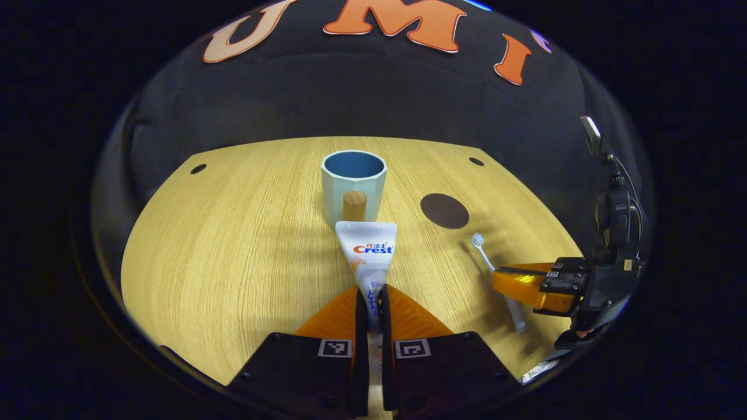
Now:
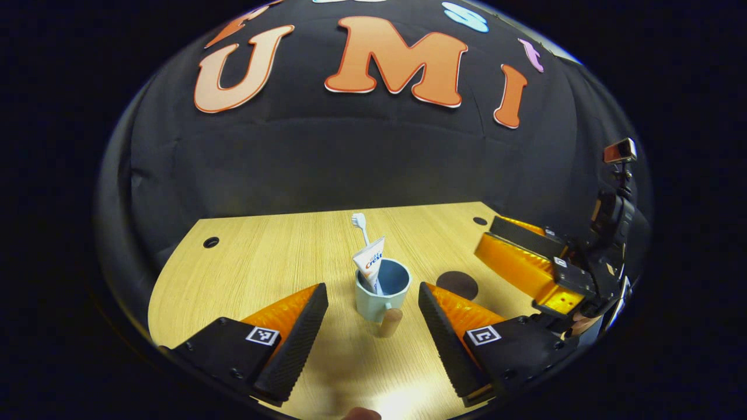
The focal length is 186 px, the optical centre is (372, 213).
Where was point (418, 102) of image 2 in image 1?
[413, 44]
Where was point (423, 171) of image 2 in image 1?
[418, 104]
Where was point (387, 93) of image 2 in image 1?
[382, 35]
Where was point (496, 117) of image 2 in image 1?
[498, 70]
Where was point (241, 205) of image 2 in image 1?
[236, 137]
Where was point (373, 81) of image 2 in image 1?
[369, 26]
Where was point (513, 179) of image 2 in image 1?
[515, 133]
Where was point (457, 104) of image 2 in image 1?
[454, 50]
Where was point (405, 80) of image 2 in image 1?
[401, 26]
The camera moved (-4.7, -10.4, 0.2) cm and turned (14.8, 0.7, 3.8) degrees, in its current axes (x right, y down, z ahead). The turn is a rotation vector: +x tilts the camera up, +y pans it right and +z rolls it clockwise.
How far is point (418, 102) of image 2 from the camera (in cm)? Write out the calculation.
In image 1: (413, 44)
Lens distortion: too large to triangulate
Estimated depth ≈ 40.8 cm
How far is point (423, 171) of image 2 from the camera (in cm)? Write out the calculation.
In image 1: (418, 104)
Lens distortion: too large to triangulate
Estimated depth ≈ 55.5 cm
